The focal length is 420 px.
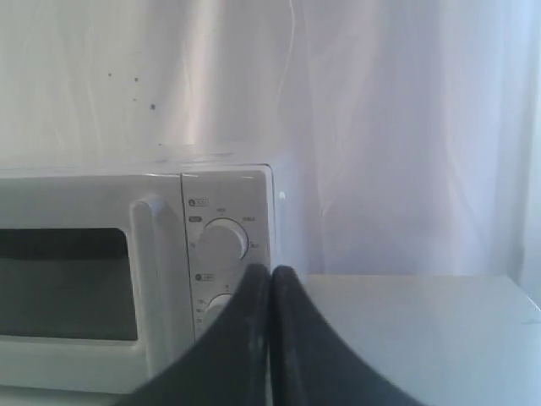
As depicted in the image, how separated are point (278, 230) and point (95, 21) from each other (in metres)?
0.630

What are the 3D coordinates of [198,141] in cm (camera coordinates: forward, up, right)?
(83.5, 8.9, -14.3)

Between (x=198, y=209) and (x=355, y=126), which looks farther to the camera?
(x=355, y=126)

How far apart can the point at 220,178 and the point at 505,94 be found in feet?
1.920

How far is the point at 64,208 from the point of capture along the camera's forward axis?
427mm

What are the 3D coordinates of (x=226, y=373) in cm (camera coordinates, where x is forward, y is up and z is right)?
(6.6, -3.0, -0.7)

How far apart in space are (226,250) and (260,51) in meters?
0.500

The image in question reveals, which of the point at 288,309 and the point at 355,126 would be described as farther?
the point at 355,126

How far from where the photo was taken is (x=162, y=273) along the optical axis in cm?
38.9

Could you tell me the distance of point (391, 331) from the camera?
57.8cm

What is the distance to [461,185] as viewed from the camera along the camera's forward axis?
2.518 ft

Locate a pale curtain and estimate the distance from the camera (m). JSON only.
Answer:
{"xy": [380, 128], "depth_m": 0.771}

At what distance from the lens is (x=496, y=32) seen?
70.5 cm

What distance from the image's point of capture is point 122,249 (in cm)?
43.3

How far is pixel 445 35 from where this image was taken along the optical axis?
71.8 cm

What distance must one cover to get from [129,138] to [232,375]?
2.787 feet

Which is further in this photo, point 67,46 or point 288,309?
point 67,46

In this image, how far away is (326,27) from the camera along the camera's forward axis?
0.748 metres
